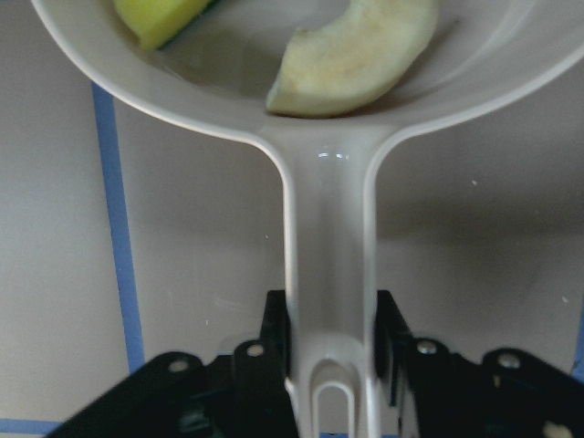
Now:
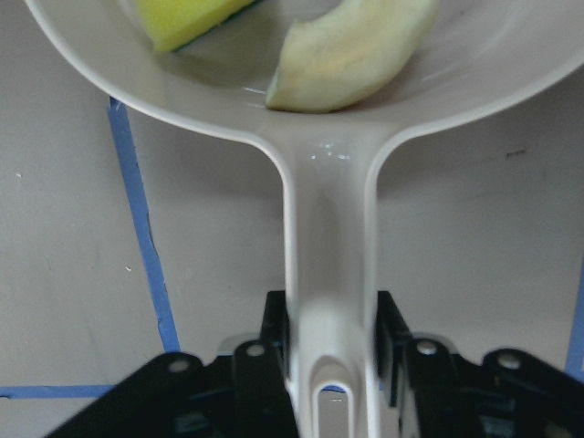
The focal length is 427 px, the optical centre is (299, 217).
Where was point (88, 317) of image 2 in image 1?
hidden
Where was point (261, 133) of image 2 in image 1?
moved
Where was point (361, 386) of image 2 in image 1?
moved
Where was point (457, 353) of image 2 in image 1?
on the gripper
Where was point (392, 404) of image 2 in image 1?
on the gripper
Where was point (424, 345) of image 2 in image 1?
on the gripper
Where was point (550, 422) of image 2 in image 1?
on the gripper
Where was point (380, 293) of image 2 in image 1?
on the gripper
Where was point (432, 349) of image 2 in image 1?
on the gripper
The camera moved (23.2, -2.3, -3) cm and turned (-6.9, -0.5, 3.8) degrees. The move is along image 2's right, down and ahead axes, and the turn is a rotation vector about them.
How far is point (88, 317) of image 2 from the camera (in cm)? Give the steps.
Same point in image 1: hidden, so can't triangulate
Depth ~ 25.6 cm
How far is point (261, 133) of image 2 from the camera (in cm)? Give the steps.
Same point in image 1: it moved, so can't triangulate
Depth ~ 14.2 cm
